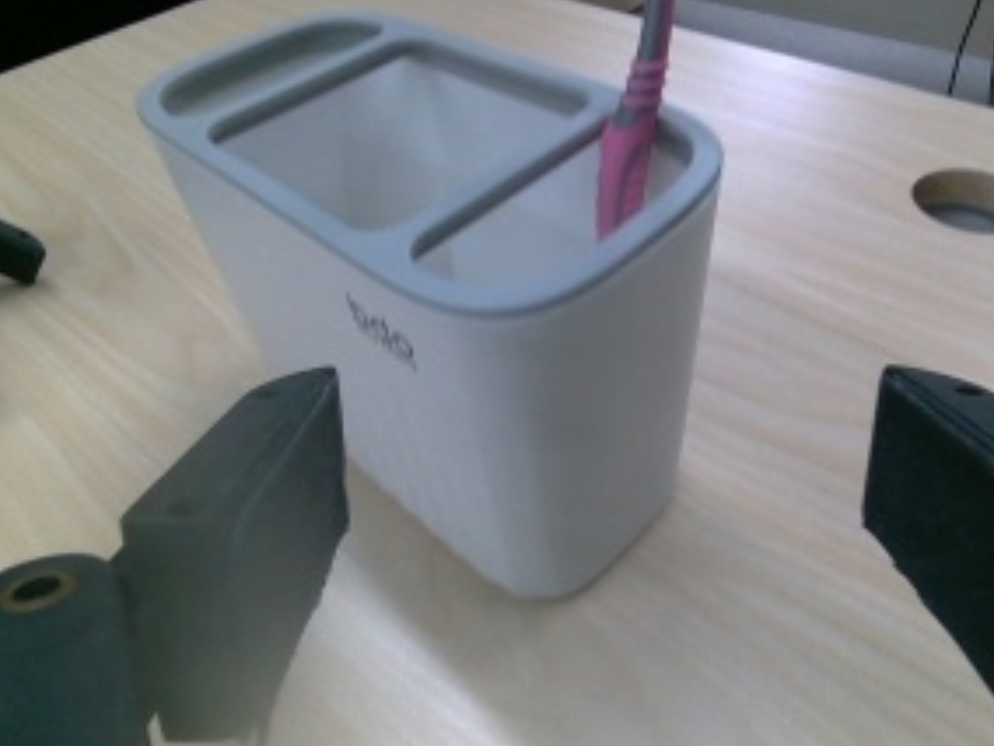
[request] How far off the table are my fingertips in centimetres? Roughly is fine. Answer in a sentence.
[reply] The tips are 11 cm up.
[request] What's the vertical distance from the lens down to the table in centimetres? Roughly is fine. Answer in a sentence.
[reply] The camera is at 20 cm.
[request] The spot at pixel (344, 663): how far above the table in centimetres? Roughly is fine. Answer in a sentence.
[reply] Its height is 0 cm.
